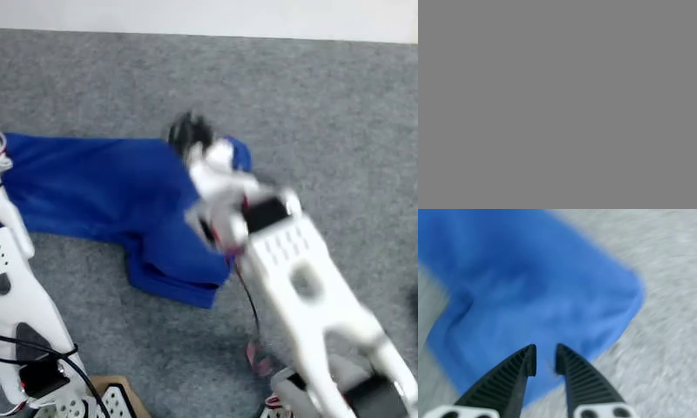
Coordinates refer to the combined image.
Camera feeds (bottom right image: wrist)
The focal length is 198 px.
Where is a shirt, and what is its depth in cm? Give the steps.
Position in the image: (527, 287)
Endpoints: (447, 307), (640, 307)
Span in pixels = 640 - 447 = 193 px
Actual span: about 22.1 cm
Depth = focal length * actual span / span in pixels = 198 * 22.1 / 193 = 22.7 cm
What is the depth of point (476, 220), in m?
0.230
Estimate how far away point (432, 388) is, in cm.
19.9
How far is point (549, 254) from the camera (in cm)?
23.5
